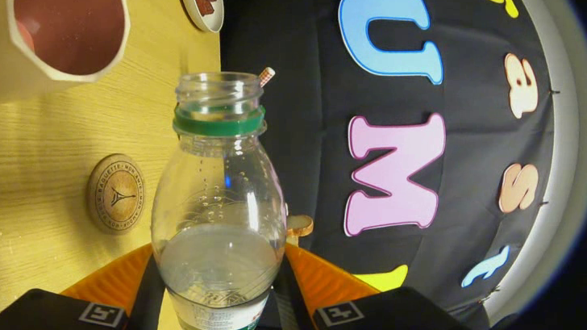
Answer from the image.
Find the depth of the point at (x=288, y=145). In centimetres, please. 69.3 centimetres.
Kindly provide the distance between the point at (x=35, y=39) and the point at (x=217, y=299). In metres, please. 0.216 metres.
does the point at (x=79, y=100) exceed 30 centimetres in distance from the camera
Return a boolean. False
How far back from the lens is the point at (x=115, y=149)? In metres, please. 0.226 metres.
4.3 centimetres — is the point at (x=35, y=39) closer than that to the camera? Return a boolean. False
